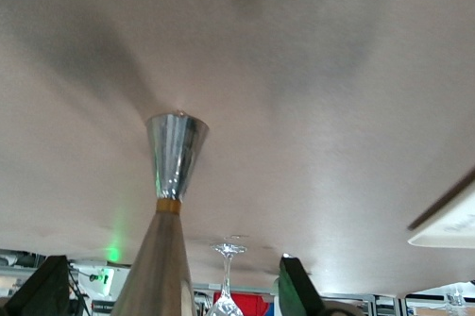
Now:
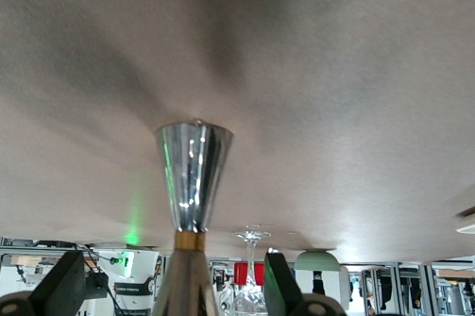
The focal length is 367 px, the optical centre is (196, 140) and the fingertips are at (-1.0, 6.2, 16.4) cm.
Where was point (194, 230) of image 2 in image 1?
[172, 198]
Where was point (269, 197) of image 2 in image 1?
[242, 199]
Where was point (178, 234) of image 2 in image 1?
[159, 201]
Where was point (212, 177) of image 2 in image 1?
[189, 159]
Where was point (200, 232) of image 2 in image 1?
[178, 201]
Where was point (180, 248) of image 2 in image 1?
[160, 211]
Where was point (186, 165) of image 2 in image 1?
[170, 147]
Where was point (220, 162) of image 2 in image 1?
[196, 149]
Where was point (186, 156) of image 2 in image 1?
[170, 140]
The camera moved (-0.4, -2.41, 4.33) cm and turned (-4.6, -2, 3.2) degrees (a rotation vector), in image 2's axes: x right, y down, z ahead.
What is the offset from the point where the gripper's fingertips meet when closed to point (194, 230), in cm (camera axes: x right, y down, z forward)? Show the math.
In image 1: (172, 198)
Lens distortion: small
With the camera's turn undone = (172, 198) rotated by (4.6, 2, -3.2) degrees = (187, 169)
Parallax in y = 169 - 230 = -61 px
Pixels from centre = 169 - 140 = 29 px
Depth = (focal length * move down - pixels from centre * move ahead) / parallax = (367 * (-2.41) - 29 * 4.33) / (-61) = (-884.47 - 125.57) / (-61) = -1010.04 / (-61) = 16.6 cm
Right of the camera = (x - centre x) * depth / focal length = (194 - 196) * 16.6 / 367 = -0.1 cm
Down from the camera = (y - centre y) * depth / focal length = (230 - 140) * 16.6 / 367 = 4.1 cm
From the fingertips = (right, down, depth) - fingertips = (-0.1, 4.1, 16.6) - (-1.0, 6.2, 16.4) = (0.9, -2.1, 0.2) cm
Is that point where the fingertips would close? no
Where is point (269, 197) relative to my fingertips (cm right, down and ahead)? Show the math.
In image 1: (242, 199)
Lens distortion: small
With the camera's turn undone = (242, 199) rotated by (4.6, 2, -3.2) degrees = (257, 166)
Parallax in y = 166 - 197 = -31 px
Pixels from centre = 166 - 140 = 26 px
Depth = (focal length * move down - pixels from centre * move ahead) / parallax = (367 * (-2.41) - 26 * 4.33) / (-31) = (-884.47 - 112.58) / (-31) = -997.05 / (-31) = 32.2 cm
Right of the camera = (x - centre x) * depth / focal length = (269 - 196) * 32.2 / 367 = 6.4 cm
Down from the camera = (y - centre y) * depth / focal length = (197 - 140) * 32.2 / 367 = 5.0 cm
From the fingertips = (right, down, depth) - fingertips = (6.4, 5.0, 32.2) - (-1.0, 6.2, 16.4) = (7.4, -1.2, 15.8) cm
Is that point where the fingertips would close? no
